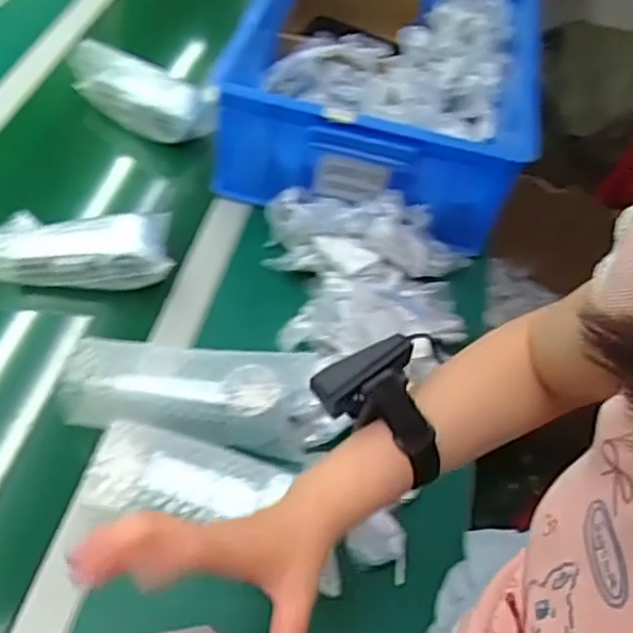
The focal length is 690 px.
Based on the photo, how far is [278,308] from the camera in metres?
0.760

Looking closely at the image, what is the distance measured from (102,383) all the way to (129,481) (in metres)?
0.088

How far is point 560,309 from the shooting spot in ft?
1.509

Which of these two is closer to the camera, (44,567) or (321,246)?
(44,567)

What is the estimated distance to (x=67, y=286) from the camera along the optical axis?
714 millimetres

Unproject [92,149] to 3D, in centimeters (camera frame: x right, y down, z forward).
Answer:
(-32.1, -23.9, 96.5)

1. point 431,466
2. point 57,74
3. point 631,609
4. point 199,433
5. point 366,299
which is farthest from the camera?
point 57,74

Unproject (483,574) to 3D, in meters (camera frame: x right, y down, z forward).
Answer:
(0.122, 0.189, 0.520)

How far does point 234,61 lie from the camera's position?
0.891 metres

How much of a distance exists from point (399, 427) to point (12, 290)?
486mm

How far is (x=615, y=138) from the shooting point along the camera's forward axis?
1.780 metres

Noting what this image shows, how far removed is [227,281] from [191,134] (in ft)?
0.806

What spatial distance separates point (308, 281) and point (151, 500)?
0.998 feet

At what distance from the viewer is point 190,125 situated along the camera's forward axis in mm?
852

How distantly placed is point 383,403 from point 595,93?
1473 millimetres

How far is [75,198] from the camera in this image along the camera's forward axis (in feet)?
3.301

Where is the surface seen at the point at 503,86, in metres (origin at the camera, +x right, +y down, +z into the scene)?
(0.238, -0.293, 0.878)

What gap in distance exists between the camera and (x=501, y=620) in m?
0.373

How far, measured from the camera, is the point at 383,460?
0.428 meters

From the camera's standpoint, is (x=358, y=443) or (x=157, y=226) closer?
(x=358, y=443)

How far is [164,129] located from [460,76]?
389 mm

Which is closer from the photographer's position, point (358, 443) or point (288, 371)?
point (358, 443)

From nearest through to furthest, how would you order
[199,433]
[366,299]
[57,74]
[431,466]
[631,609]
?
[631,609]
[431,466]
[199,433]
[366,299]
[57,74]
